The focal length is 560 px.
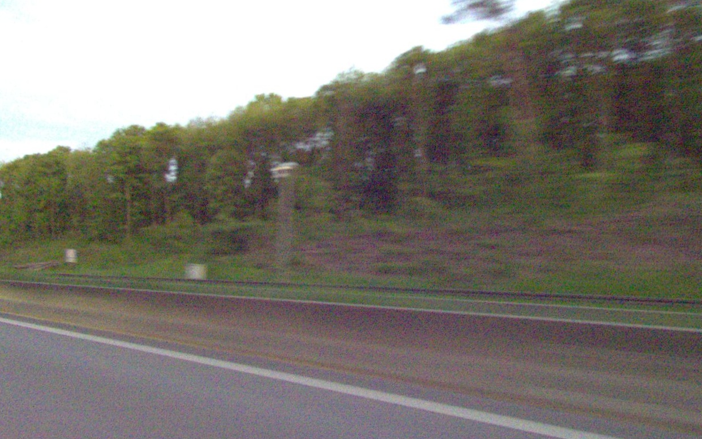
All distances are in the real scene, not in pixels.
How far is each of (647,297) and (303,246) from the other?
89.5 ft

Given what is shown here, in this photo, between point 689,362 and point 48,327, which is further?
point 48,327

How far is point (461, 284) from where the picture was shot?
31.5 metres

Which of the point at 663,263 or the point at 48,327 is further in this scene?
the point at 663,263

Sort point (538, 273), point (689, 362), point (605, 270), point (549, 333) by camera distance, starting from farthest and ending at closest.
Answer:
point (538, 273)
point (605, 270)
point (549, 333)
point (689, 362)

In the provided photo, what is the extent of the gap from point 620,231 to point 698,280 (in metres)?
7.32

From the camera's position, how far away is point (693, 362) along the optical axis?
4749 millimetres

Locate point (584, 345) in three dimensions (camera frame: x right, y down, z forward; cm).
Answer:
(219, 115, 529)

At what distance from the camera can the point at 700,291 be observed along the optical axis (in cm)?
2352

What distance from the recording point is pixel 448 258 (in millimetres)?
35454

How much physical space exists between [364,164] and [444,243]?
139ft

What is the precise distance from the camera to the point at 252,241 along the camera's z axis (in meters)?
48.7

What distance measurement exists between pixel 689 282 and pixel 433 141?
5346 centimetres

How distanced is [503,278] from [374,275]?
9063 mm

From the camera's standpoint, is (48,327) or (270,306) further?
(48,327)

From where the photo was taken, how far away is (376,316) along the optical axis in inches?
272

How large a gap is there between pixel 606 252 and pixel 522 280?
470 centimetres

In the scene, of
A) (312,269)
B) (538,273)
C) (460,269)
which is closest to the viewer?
(538,273)

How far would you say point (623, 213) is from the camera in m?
33.0

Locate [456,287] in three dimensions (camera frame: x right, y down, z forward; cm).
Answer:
(586, 371, 3130)

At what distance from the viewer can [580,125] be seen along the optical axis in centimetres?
5854

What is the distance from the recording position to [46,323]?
12834 mm

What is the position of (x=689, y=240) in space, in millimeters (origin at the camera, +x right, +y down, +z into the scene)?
(16806, 1012, 28285)
